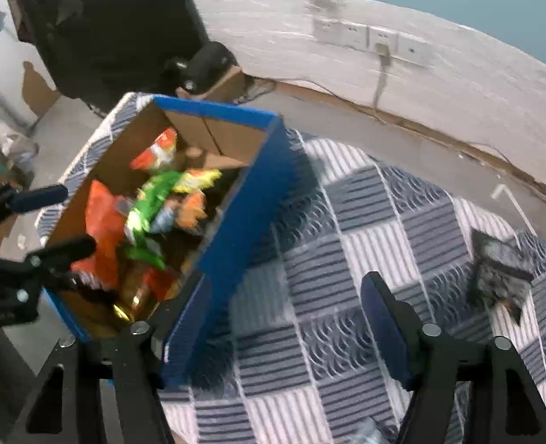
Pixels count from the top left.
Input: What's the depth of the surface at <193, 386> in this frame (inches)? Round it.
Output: 10 in
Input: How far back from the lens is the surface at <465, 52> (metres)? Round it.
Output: 0.43 m
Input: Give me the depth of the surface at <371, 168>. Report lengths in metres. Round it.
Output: 0.31 m
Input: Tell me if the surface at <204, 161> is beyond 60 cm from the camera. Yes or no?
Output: no
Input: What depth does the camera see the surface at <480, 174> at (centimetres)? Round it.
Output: 65 cm
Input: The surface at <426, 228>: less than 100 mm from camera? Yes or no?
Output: no
